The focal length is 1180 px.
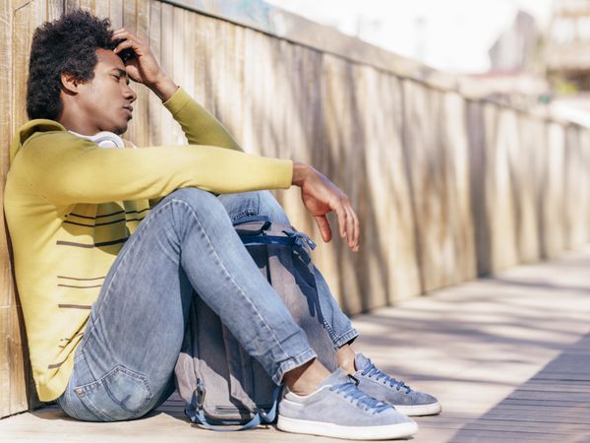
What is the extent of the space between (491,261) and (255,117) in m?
4.76

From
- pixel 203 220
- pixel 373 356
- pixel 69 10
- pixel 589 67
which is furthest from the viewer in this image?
pixel 589 67

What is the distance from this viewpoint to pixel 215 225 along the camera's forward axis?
3.20 meters

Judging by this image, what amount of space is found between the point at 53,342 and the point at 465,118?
638 centimetres

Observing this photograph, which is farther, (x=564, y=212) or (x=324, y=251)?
(x=564, y=212)

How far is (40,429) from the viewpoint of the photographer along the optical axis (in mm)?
3486

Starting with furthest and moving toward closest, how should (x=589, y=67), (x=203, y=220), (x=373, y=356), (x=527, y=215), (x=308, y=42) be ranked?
(x=589, y=67), (x=527, y=215), (x=308, y=42), (x=373, y=356), (x=203, y=220)

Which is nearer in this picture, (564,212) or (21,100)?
(21,100)

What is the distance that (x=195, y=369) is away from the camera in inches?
136

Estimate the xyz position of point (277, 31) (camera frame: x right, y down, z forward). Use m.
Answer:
(-0.09, -0.96, 5.93)

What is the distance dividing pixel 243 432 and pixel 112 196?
80 cm

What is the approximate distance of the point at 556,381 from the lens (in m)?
4.43

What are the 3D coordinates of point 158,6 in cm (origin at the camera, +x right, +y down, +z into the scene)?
(-55, -86, 473)

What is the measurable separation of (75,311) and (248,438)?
0.63 meters

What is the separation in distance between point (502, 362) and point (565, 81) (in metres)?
42.5

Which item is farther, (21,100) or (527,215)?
(527,215)

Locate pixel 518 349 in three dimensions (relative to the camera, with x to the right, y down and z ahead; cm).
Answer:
(102, 59, 539)

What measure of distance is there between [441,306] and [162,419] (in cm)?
392

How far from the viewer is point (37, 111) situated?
146 inches

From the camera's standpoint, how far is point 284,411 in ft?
11.1

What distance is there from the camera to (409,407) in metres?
3.67

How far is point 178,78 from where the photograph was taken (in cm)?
493

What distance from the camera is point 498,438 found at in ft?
11.0
